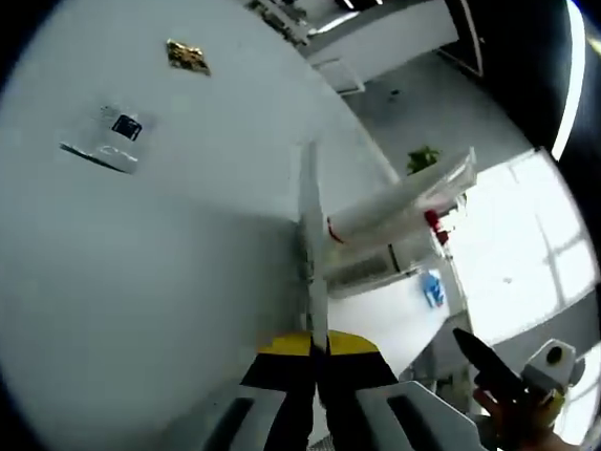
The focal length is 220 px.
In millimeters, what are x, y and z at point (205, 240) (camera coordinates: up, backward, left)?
(-10, -142, 65)

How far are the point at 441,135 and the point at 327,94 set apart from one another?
206.8 cm

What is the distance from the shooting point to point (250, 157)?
219 mm

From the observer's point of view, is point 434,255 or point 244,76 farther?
point 244,76

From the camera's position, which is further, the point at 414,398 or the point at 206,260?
the point at 206,260

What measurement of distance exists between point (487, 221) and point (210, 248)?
8.060 ft

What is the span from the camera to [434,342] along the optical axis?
3.618ft

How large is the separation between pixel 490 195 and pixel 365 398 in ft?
8.381

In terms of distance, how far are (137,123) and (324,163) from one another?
30.6 centimetres

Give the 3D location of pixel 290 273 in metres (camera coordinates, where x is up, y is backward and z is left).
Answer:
(-0.042, -0.195, 0.009)

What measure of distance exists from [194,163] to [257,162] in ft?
0.260

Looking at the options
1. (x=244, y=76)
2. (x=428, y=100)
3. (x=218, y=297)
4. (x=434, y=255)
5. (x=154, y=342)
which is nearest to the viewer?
(x=154, y=342)

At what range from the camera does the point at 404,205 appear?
0.176 m

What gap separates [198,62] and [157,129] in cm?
15.4

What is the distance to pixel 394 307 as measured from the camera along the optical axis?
37.1cm

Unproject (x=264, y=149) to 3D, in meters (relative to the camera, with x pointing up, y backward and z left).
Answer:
(0.089, -0.247, 0.042)

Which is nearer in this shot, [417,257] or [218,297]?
[218,297]

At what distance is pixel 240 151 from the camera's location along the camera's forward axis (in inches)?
8.32

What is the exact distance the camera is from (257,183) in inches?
8.39

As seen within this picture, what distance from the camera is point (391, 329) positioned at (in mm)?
321

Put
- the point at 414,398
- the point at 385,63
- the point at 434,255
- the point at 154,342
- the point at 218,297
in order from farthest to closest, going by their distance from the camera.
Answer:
the point at 385,63 > the point at 434,255 > the point at 218,297 > the point at 154,342 > the point at 414,398

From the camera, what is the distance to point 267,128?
27.5 cm

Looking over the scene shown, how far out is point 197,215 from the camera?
14.5 cm
